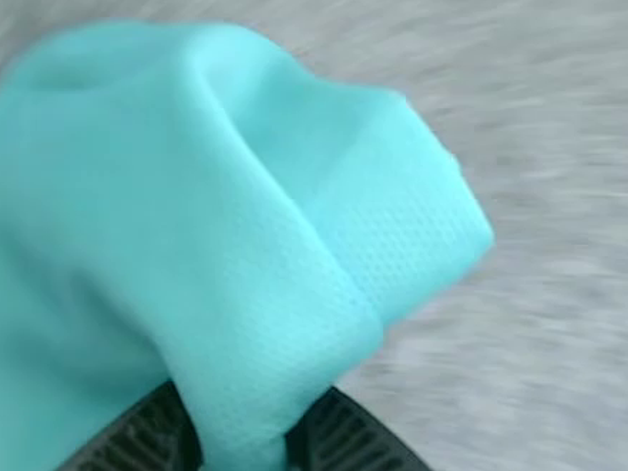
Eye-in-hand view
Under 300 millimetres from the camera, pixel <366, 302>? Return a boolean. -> true
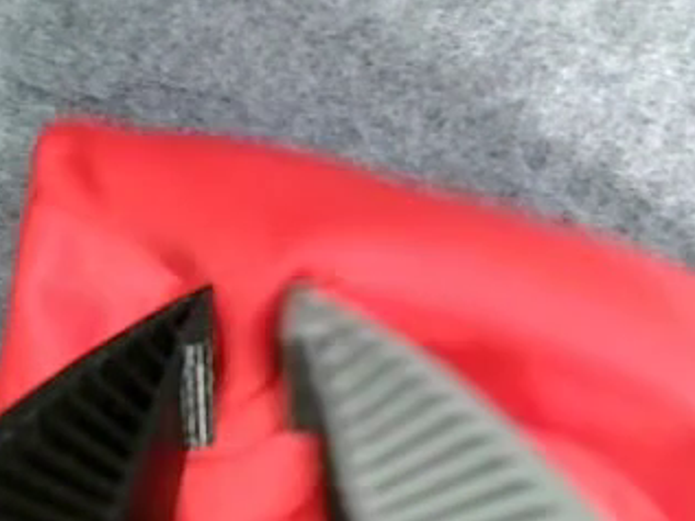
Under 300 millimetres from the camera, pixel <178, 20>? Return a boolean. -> true
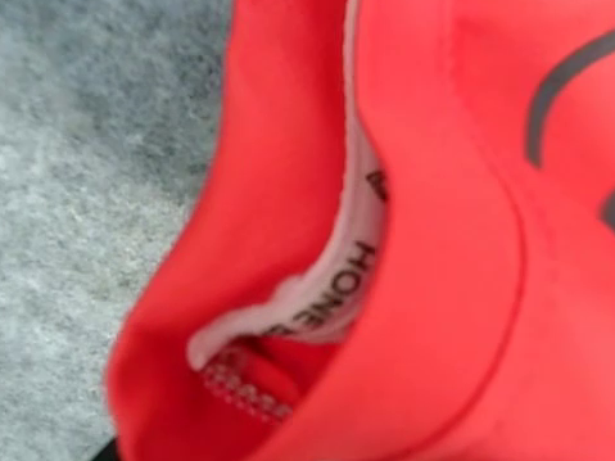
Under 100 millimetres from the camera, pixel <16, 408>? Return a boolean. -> false
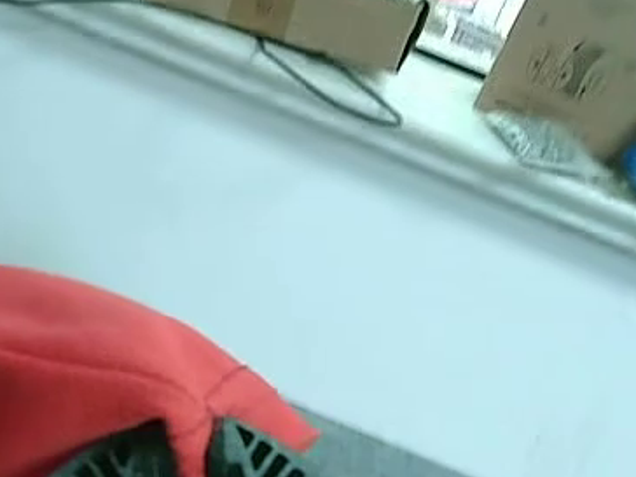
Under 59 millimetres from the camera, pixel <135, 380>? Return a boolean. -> false
